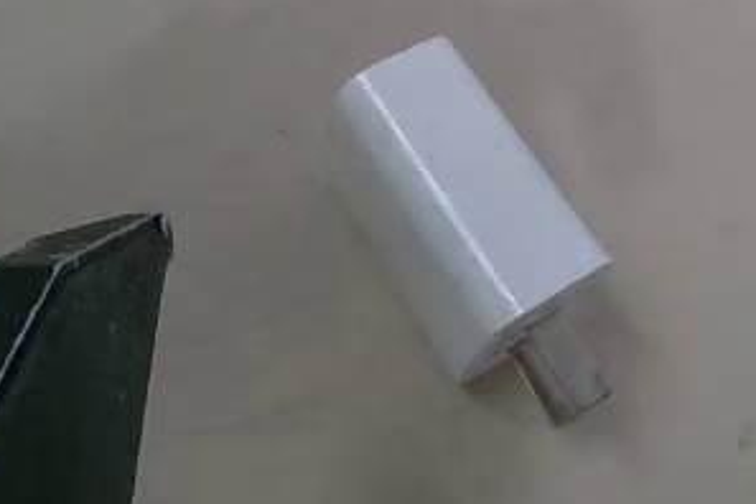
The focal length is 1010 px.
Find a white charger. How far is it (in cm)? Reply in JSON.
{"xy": [482, 245], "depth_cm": 15.4}
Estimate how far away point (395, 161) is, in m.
0.160
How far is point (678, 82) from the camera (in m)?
0.204
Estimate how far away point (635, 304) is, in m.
0.178
